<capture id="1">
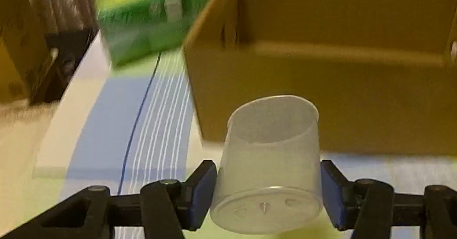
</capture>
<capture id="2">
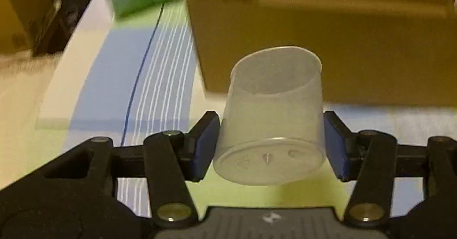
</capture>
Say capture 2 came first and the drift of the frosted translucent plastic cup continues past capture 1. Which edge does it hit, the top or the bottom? the bottom
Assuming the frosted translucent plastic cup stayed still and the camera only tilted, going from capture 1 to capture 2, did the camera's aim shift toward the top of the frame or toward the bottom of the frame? toward the bottom of the frame
